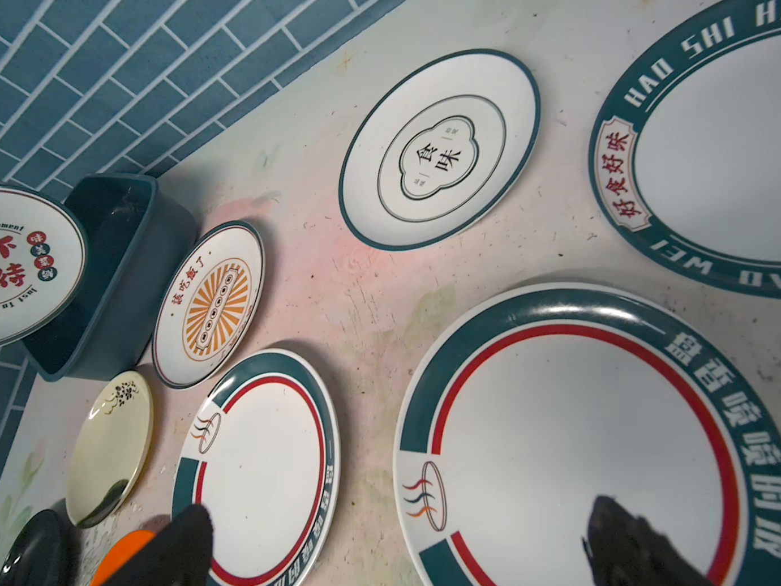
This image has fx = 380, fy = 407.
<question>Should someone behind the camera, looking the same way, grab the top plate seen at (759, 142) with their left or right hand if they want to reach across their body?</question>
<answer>left</answer>
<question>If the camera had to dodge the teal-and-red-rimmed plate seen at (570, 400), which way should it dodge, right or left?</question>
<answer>left</answer>
